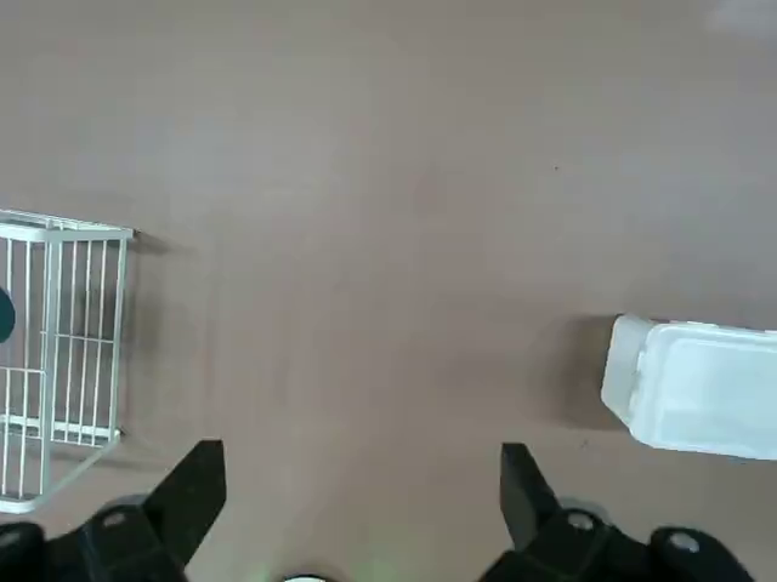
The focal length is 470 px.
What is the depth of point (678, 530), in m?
0.091
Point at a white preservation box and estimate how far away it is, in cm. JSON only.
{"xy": [692, 387], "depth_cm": 54.0}
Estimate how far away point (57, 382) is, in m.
0.675
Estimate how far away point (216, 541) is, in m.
0.714
